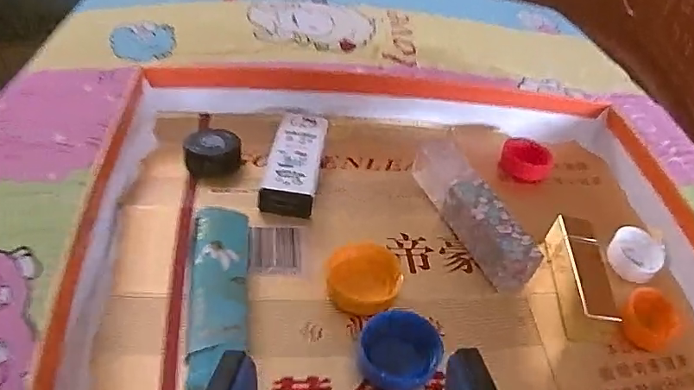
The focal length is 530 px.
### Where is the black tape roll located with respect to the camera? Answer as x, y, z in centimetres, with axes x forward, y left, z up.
25.3, 6.9, 3.7

